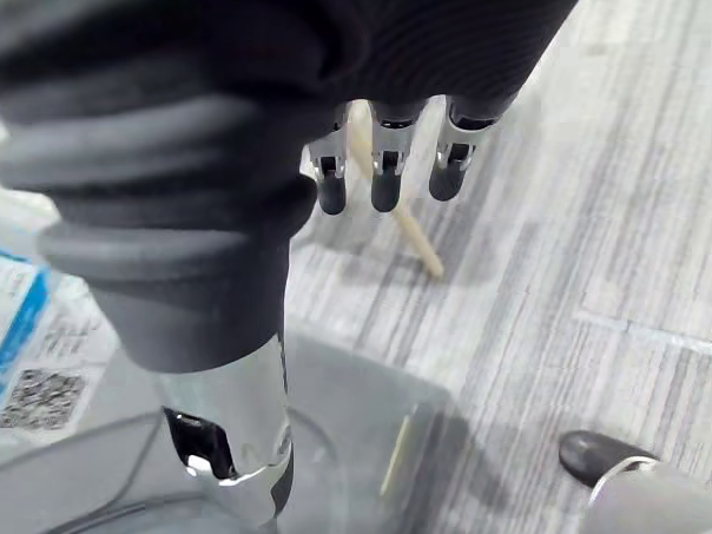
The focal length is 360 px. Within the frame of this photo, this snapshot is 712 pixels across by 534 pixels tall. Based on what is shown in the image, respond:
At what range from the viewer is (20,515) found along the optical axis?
4.64 inches

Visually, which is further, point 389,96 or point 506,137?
point 506,137

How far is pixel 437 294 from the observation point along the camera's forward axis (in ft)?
2.015

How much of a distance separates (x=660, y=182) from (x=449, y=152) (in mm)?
560

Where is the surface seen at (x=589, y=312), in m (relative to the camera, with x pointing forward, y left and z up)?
(0.509, -0.327, -0.065)

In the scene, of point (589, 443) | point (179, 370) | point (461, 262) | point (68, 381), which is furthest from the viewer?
point (461, 262)

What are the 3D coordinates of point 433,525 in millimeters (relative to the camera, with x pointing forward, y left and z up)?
(493, -110, -369)

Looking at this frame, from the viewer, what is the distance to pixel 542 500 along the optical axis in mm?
452

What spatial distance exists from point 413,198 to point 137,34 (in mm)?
694

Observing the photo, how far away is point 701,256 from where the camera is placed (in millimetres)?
478

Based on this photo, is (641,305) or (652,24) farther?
(652,24)

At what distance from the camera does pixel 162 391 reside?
6.4cm

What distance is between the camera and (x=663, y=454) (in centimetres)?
41.9

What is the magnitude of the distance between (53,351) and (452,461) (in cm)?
52.4

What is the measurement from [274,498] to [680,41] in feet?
2.803

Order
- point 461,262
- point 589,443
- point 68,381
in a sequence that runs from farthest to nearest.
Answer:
point 461,262 > point 589,443 > point 68,381

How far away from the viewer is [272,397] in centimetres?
7.2

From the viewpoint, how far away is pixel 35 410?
12.0 centimetres

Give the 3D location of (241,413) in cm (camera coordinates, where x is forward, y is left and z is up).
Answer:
(6.8, 2.3, -2.9)

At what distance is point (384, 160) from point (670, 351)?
0.512m

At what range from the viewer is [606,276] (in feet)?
1.697

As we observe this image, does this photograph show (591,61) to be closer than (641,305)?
No

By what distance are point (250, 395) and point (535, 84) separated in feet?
2.610
